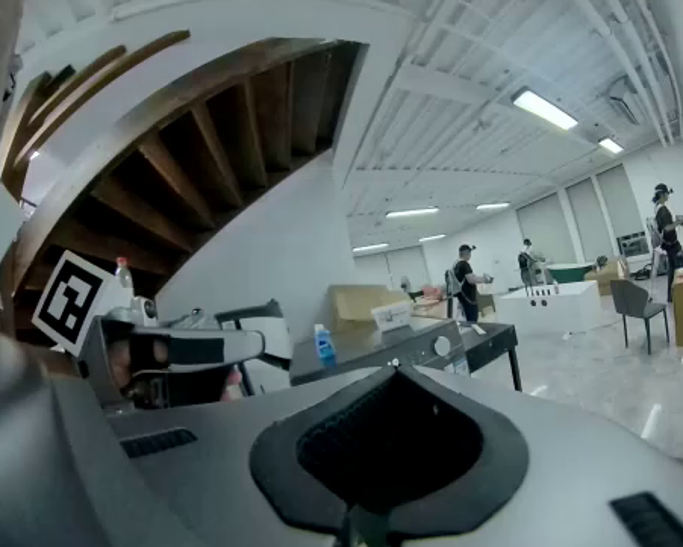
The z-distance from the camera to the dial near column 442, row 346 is 2.3 ft.
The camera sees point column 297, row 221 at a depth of 7.0 ft.
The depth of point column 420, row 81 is 4.3 ft.
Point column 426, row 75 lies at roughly 4.4 ft from the camera.
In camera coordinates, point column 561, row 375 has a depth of 4.9 ft.
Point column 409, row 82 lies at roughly 4.3 ft from the camera.
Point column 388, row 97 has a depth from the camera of 4.6 ft.
